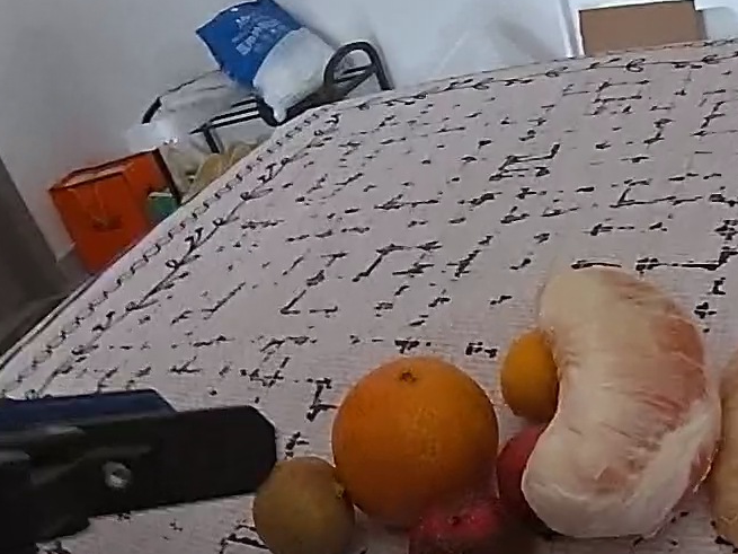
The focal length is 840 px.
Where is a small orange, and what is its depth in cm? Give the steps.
Pixel: (415, 436)
Opposite edges: (339, 478), (486, 394)
Size in the image = sqrt((486 - 339)^2 + (478 - 394)^2) = 169 px
True size: about 4.0 cm
Distance from the camera = focal length * true size / size in the image = 840 * 4.0 / 169 = 19.9 cm
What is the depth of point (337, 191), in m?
0.401
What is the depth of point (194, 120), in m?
1.985
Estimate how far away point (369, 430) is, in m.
0.195
